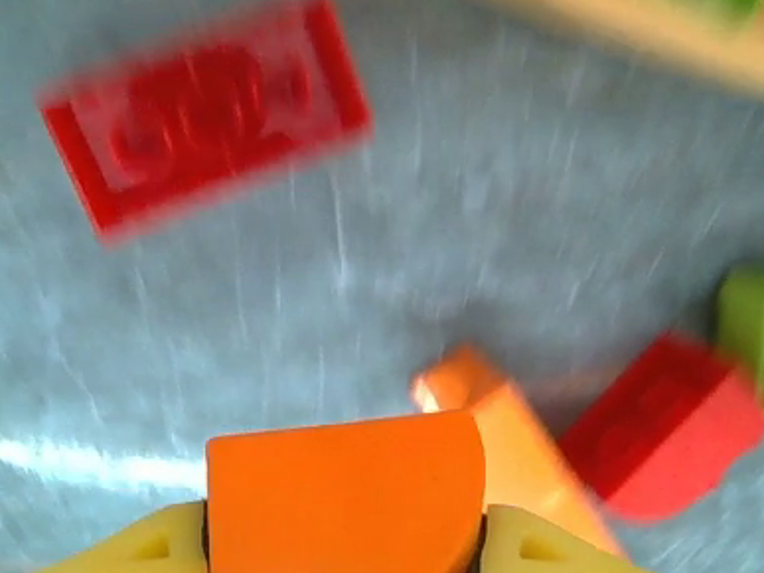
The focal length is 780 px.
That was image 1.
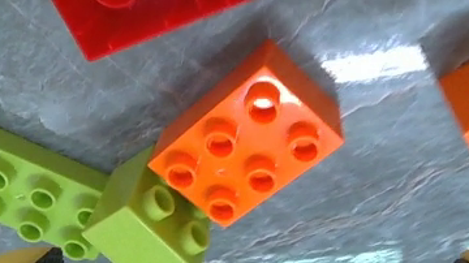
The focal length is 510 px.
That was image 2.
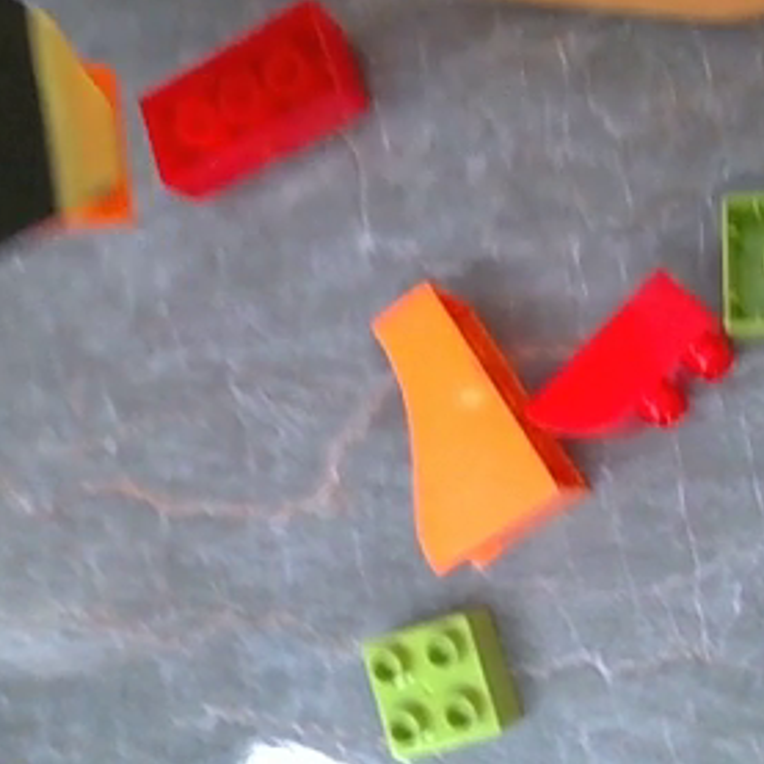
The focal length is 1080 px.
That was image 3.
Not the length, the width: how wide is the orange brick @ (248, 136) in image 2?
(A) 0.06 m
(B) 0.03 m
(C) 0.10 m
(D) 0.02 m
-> B
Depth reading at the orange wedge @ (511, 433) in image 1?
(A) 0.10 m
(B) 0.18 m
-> B
